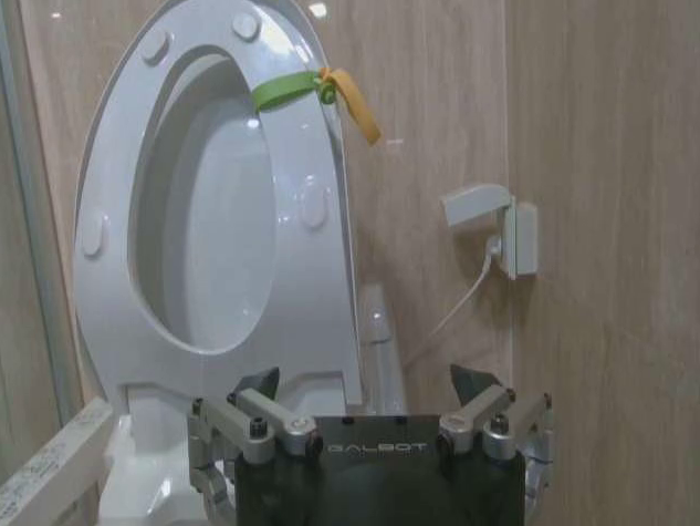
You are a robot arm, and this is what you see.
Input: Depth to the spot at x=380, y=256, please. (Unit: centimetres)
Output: 80.5 centimetres
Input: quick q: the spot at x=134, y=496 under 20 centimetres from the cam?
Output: No
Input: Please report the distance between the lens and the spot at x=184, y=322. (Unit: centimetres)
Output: 52.0 centimetres
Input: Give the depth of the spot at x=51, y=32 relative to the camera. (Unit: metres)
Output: 0.828 metres
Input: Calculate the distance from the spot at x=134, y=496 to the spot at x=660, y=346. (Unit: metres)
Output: 0.642 metres
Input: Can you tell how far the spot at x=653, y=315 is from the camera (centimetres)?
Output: 34.6 centimetres
